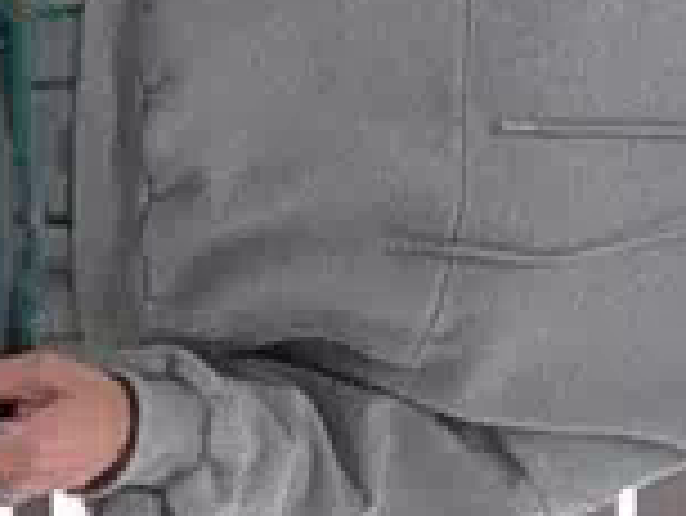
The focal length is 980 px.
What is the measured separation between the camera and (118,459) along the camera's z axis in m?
0.536

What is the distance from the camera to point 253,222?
640 millimetres

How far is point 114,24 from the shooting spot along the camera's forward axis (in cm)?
65.3

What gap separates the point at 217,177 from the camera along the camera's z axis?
636mm

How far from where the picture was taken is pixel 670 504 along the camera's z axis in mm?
5643

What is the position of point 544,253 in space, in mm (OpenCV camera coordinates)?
(125, -1, 630)

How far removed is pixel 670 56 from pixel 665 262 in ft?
0.428

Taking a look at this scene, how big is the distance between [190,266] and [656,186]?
0.306 metres

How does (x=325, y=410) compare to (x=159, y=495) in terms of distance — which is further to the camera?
(x=325, y=410)

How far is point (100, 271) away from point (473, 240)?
25.1cm

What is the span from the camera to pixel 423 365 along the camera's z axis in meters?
0.646

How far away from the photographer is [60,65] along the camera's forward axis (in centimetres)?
65.3

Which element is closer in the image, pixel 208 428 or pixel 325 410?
pixel 208 428

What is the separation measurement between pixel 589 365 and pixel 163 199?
301 millimetres

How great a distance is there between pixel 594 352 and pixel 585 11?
214mm

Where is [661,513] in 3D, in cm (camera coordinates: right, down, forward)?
(186.0, 151.6, 581.6)

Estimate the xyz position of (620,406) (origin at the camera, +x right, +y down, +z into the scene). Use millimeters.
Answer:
(181, 98, 652)

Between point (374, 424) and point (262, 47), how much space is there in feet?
0.839

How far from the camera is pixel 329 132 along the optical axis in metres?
0.626

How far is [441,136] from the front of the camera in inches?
24.44
